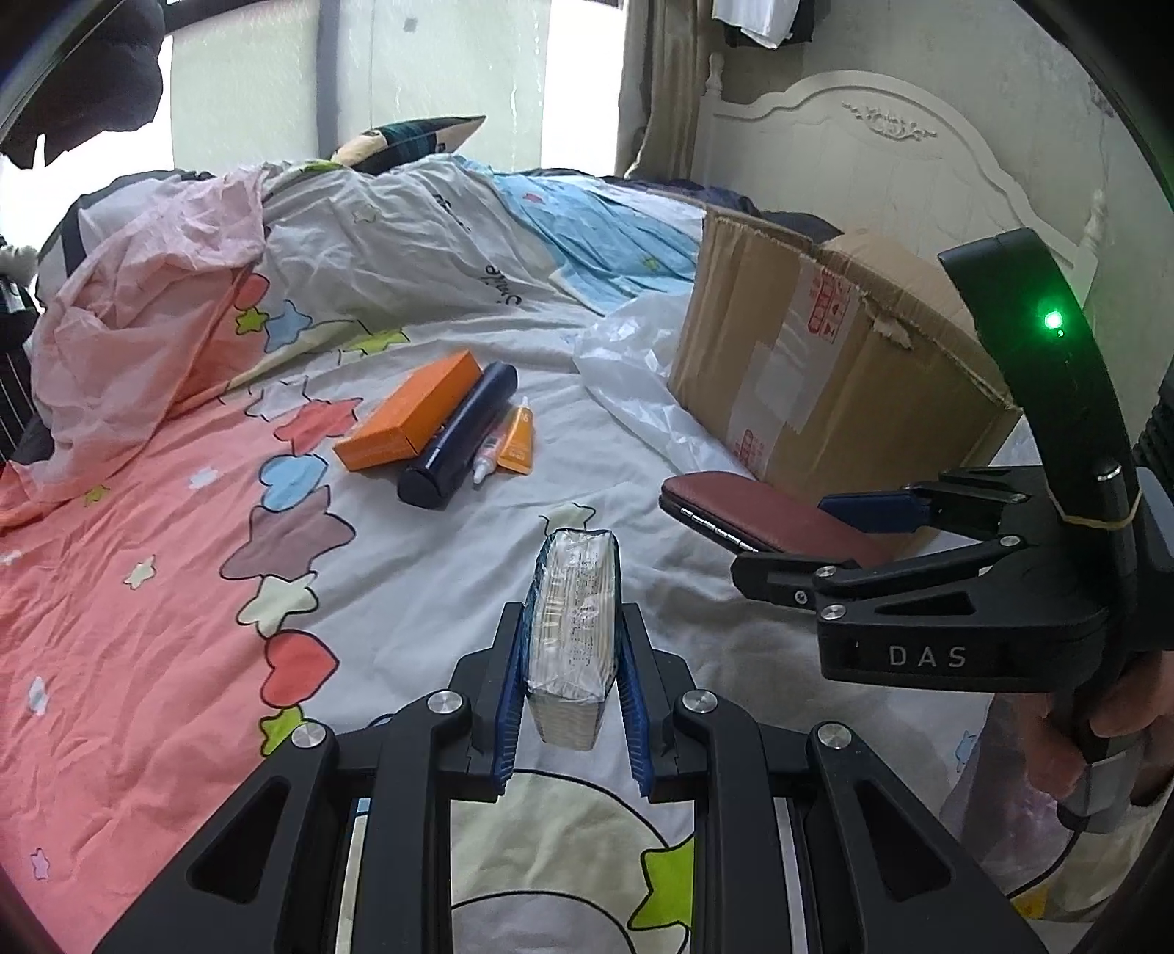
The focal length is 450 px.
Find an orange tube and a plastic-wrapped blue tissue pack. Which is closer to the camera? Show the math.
Orange tube: pixel (517, 444), depth ~ 31.3 cm
Plastic-wrapped blue tissue pack: pixel (577, 609), depth ~ 10.1 cm
Comparison: 10.1 < 31.3
Closer: plastic-wrapped blue tissue pack
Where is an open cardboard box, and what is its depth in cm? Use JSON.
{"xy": [807, 366], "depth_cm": 22.8}
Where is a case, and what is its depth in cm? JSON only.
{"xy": [734, 505], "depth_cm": 18.2}
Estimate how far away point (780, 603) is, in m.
0.142
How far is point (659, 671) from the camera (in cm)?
8.9
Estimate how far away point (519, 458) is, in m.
0.309
